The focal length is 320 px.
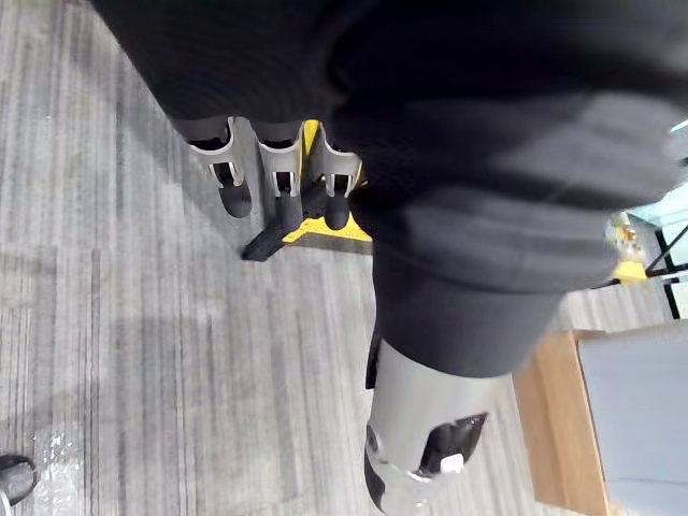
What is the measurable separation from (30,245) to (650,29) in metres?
0.692

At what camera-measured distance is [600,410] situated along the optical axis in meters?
0.972

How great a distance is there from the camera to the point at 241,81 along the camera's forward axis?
0.063m

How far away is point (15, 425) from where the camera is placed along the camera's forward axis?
432mm

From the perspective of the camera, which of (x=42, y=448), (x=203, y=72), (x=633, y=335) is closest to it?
(x=203, y=72)

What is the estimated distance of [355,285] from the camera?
0.815 meters

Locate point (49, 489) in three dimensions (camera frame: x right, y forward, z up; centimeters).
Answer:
(-40.8, 43.5, -29.9)

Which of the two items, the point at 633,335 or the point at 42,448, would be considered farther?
the point at 633,335

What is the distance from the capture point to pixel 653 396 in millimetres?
866

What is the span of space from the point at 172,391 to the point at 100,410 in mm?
95

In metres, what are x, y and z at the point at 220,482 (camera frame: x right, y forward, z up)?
(-0.216, 0.543, -0.354)

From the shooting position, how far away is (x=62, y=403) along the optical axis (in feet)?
1.523

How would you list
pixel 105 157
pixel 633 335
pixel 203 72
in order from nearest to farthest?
pixel 203 72, pixel 105 157, pixel 633 335

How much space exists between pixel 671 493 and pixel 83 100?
1583mm

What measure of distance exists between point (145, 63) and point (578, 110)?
78 millimetres

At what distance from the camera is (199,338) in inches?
22.88

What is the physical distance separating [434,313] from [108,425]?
0.605 meters

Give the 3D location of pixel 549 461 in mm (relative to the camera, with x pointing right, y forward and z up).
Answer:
(641, 1051, -622)

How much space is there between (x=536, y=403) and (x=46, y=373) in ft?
4.189

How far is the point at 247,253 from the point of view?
66.1 cm

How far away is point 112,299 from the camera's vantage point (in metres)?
0.529

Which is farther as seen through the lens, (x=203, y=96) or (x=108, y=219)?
(x=108, y=219)

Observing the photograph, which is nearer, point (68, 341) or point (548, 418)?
point (68, 341)
